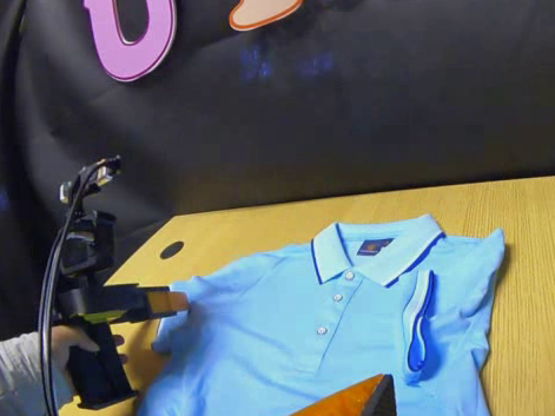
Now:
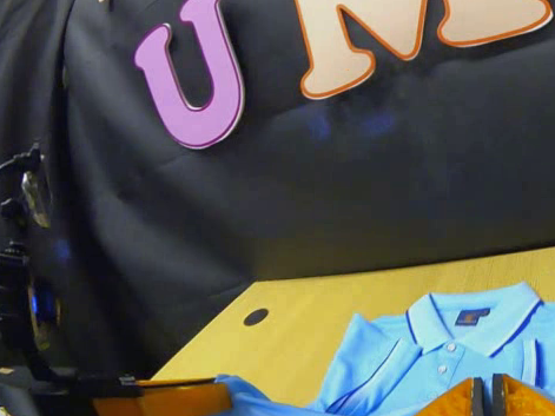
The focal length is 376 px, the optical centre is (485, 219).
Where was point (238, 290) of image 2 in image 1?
[157, 225]
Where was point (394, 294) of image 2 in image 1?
[303, 224]
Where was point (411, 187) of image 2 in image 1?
[326, 120]
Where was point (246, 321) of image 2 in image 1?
[162, 254]
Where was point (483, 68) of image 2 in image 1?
[408, 6]
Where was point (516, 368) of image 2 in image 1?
[407, 296]
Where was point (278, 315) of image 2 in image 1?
[192, 247]
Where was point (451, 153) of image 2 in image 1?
[367, 87]
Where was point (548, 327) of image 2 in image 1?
[445, 258]
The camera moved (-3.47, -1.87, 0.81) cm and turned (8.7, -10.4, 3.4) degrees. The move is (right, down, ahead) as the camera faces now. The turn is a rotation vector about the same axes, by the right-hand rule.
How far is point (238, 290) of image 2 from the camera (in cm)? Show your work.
Same point in image 1: (157, 225)
Lens distortion: too large to triangulate
Estimated depth: about 61.6 cm
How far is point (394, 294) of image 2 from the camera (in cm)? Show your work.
Same point in image 1: (303, 224)
Lens distortion: too large to triangulate
Estimated depth: about 52.8 cm
